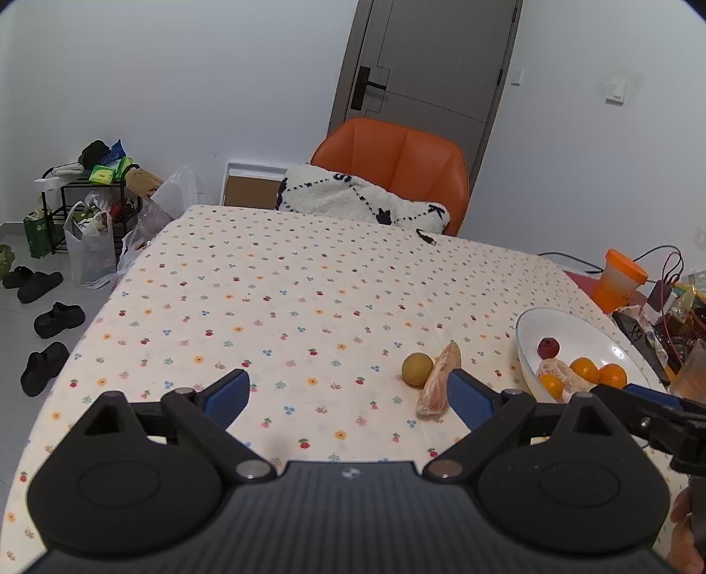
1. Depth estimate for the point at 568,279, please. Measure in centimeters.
54 cm
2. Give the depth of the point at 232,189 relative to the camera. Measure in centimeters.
148 cm
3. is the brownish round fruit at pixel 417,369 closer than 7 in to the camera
No
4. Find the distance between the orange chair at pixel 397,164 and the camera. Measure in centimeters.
93 cm
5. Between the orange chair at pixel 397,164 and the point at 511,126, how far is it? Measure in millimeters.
939 mm
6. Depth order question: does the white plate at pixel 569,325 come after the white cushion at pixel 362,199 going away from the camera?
No
